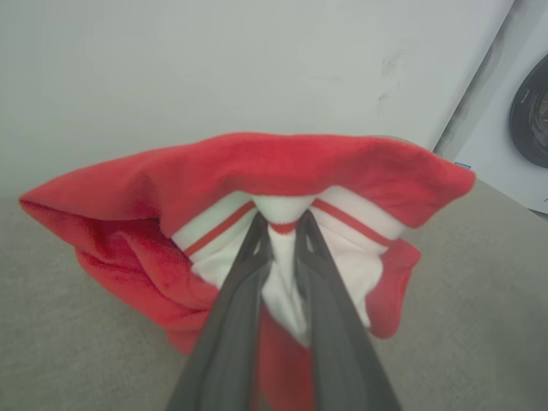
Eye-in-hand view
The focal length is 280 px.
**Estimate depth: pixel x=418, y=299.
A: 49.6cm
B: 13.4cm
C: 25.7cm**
C

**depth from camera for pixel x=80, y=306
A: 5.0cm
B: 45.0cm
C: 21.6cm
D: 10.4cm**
C

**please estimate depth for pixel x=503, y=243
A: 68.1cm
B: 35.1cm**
B

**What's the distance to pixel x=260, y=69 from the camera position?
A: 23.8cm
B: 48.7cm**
B

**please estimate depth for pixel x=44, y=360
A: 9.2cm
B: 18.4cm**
B

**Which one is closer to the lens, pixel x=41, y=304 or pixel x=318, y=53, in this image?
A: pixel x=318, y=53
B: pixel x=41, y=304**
B

